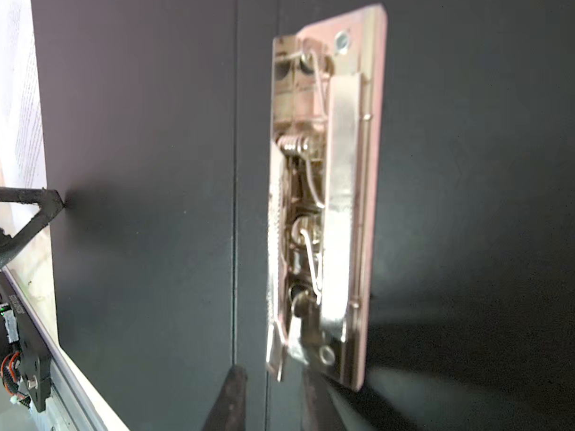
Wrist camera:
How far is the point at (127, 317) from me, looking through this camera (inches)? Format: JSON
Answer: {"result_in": 7.3}
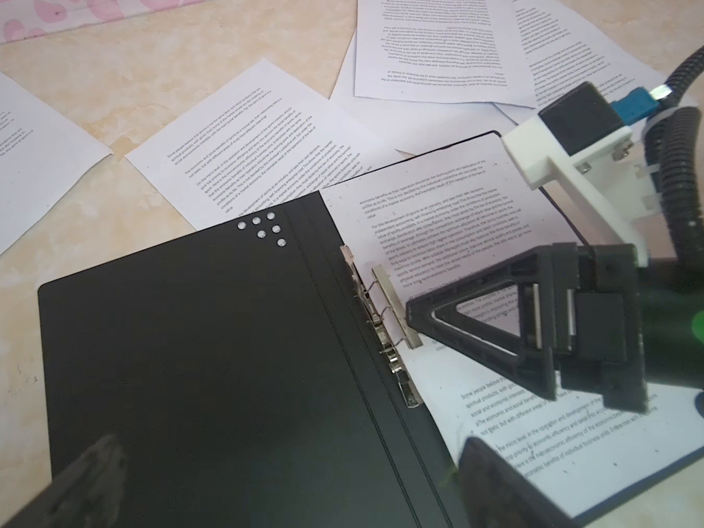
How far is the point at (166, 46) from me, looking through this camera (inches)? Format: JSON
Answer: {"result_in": 16.4}
